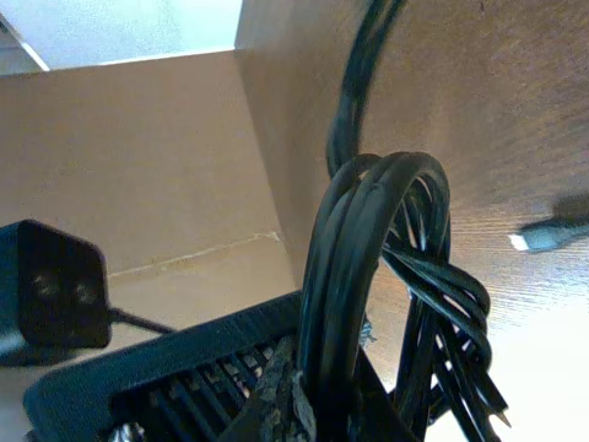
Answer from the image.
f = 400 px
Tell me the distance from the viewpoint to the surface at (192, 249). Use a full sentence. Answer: The range from the camera to the surface at (192, 249) is 82.9 cm.
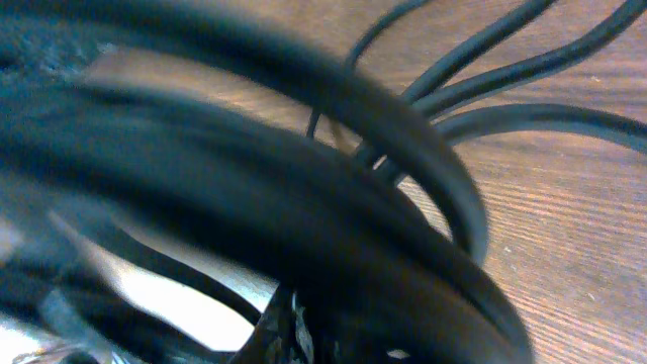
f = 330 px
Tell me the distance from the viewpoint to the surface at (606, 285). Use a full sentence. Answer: The range from the camera to the surface at (606, 285) is 12.4 cm.
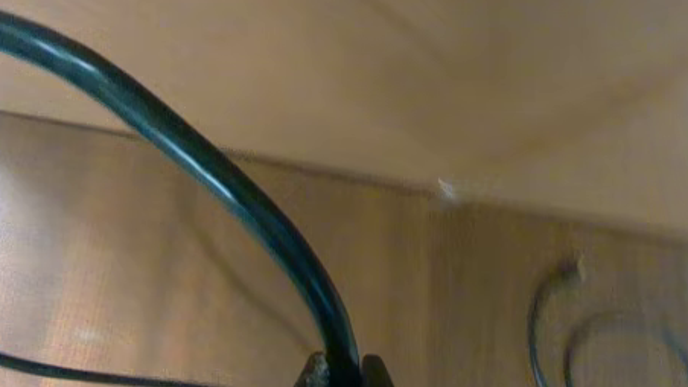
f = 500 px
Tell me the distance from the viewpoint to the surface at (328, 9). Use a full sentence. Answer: The range from the camera to the surface at (328, 9) is 23.8 cm.
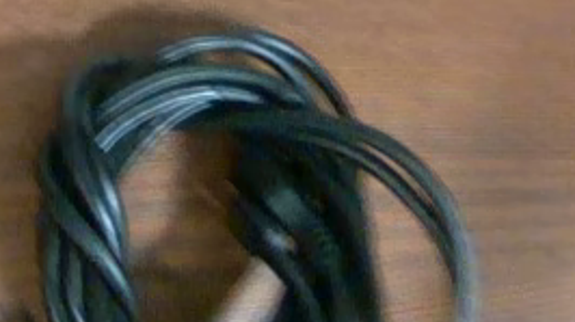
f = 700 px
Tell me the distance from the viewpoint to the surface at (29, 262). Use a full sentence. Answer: The range from the camera to the surface at (29, 262) is 18.7 cm.
